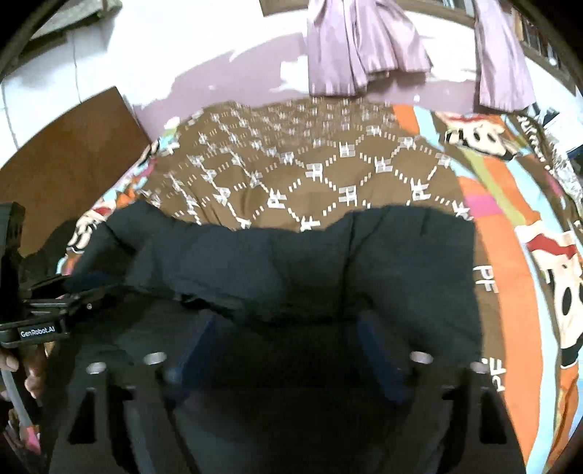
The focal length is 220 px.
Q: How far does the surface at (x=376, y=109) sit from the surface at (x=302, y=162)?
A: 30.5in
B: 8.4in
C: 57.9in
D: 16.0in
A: D
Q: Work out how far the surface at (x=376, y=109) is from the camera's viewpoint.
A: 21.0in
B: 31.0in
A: A
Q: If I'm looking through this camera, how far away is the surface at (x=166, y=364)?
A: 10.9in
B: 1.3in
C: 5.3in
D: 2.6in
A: D
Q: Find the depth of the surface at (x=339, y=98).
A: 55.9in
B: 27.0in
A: B
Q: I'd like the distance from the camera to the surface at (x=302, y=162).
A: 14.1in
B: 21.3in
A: A
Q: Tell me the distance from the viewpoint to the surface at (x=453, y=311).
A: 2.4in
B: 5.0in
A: B
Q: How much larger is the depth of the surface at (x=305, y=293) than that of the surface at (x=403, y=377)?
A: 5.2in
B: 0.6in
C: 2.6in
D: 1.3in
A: A
